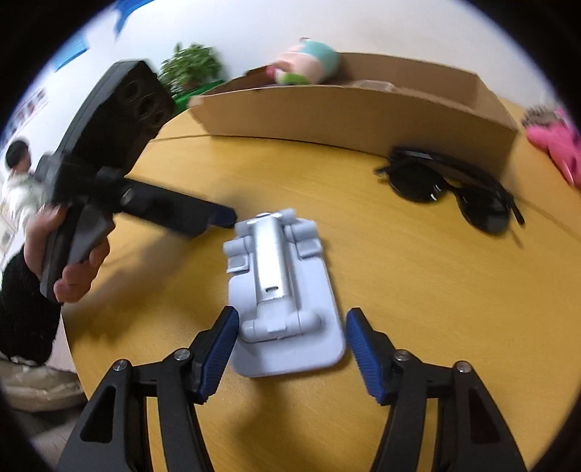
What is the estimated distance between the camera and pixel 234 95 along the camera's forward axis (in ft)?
0.704

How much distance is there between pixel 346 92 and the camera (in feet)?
0.510

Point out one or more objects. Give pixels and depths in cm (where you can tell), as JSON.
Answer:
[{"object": "pink plush", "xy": [555, 145]}, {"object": "light grey folding phone stand", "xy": [279, 290], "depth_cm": 11.5}, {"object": "yellow table", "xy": [417, 290], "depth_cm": 12.2}, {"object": "long cardboard box", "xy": [356, 116], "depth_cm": 17.5}, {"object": "plush toy", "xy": [309, 61], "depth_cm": 31.0}]

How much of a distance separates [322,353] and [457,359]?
0.269 feet

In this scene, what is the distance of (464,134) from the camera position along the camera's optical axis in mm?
123

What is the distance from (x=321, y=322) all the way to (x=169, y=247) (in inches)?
6.37

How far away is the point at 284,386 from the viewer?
10.7 cm

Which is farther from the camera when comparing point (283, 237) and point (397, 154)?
point (397, 154)

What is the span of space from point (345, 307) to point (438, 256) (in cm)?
7.6

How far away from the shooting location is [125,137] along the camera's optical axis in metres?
0.110

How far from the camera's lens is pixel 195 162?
11.31 inches

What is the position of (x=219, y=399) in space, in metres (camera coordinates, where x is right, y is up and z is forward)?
(-0.043, -0.089, 0.107)

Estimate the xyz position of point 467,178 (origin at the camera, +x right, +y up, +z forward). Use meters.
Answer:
(0.160, 0.066, 0.149)

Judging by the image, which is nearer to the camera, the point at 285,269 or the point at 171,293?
the point at 285,269

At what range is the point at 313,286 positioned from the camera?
12.1cm

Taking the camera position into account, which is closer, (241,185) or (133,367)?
(133,367)

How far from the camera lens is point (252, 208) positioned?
19.5cm

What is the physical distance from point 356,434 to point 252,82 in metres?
0.527
